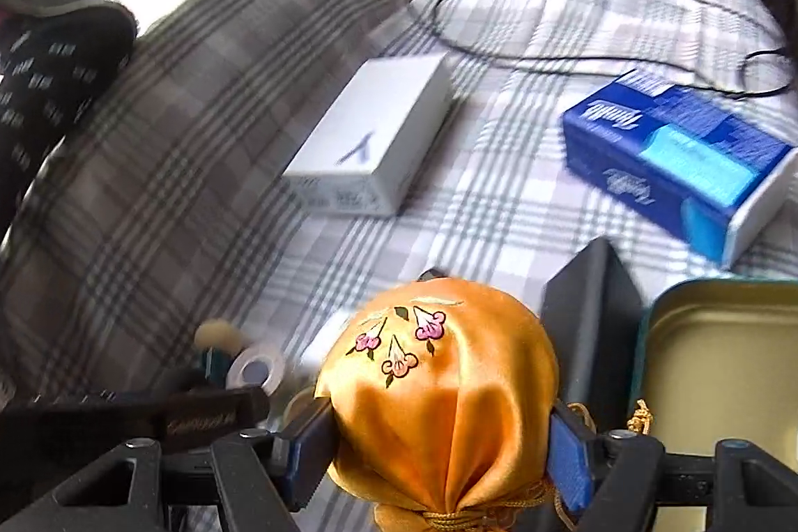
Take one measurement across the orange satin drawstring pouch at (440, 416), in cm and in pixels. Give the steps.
Real size ≈ 5.0 cm
Endpoints: (336, 416), (549, 416)
Apparent size = 549 − 336 = 213 px
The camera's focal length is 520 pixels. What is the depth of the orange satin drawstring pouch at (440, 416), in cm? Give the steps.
Distance = focal length × real size / apparent size = 520 × 5.0 / 213 = 12.2 cm
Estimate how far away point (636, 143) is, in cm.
32.4
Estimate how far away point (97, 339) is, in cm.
31.7
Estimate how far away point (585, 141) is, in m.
0.358
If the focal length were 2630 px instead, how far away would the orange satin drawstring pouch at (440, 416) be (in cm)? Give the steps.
Distance = focal length × real size / apparent size = 2630 × 5.0 / 213 = 61.7 cm
